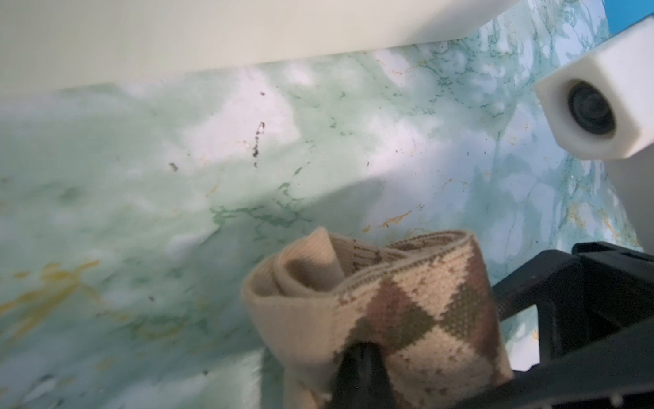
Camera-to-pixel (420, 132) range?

approximately 0.142 meters

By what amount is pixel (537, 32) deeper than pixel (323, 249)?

approximately 0.139 meters

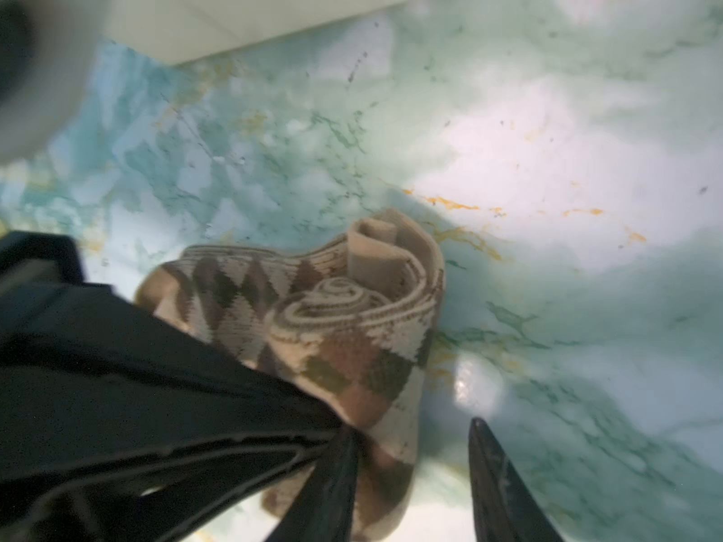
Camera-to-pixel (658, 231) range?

approximately 0.070 meters

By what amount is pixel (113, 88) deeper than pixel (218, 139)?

approximately 0.058 meters

